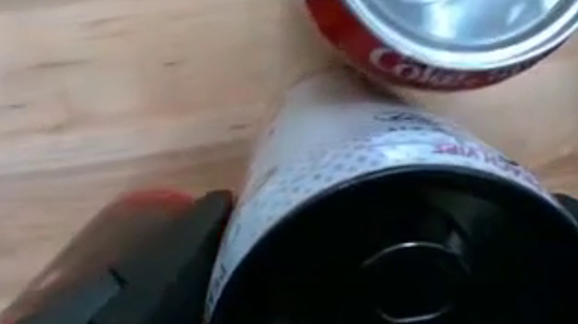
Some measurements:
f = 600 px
[request] Ranking the surface at <50, 201> and the silver-and-white aluminium drink can seen at <376, 159> by distance from the camera, which comes out farther?
[reply] The surface at <50, 201>.
[request] How far away does the surface at <177, 45> sit from the point where this was shot?
[reply] Approx. 8.8 in.
[request] Next: depth of the surface at <19, 13> minus depth of the surface at <120, 284>.
[reply] Approx. 5.9 in.
[request] So how far is the surface at <120, 284> from the silver-and-white aluminium drink can seen at <376, 159>?
[reply] Approx. 1.4 in.
[request] How far away does the surface at <457, 262> sit from the point where this was shot?
[reply] Approx. 3.1 in.
[request] Okay, the surface at <459, 105> versus the surface at <243, 242>: which one's closer to the camera?
[reply] The surface at <243, 242>.
[request] Length of the straight line joining the surface at <19, 13> and the surface at <177, 45>?
[reply] Approx. 2.2 in.
